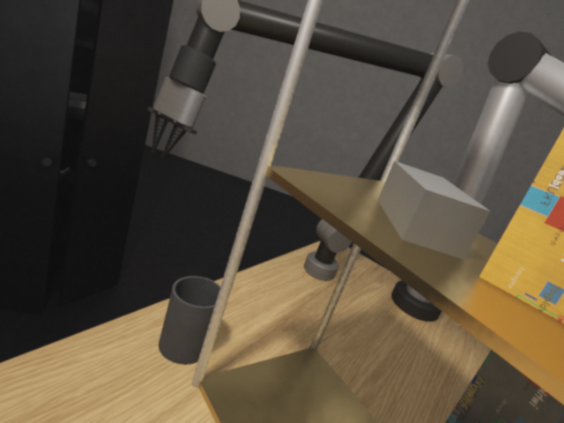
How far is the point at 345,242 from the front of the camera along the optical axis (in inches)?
31.36

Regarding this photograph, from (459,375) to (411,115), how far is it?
0.481 metres

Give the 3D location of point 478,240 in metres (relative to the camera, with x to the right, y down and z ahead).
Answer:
(0.200, 0.029, 0.368)

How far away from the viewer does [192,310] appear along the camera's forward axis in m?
0.466

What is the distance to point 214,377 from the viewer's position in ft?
1.576

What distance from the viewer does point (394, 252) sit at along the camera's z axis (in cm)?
26.1

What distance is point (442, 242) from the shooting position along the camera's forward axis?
11.47 inches

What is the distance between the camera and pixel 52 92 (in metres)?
1.208

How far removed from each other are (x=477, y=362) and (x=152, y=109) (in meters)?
0.754

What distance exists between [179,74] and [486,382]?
0.610m

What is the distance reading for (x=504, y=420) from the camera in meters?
0.448

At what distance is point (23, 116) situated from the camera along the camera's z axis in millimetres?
1226

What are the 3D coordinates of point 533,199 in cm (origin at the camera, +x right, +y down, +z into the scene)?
(16.9, -0.8, 24.3)

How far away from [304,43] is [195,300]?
37.3 centimetres

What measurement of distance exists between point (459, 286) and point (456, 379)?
1.661 feet

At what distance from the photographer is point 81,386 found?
1.404 feet

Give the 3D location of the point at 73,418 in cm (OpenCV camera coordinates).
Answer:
(-21.2, 21.1, 39.3)
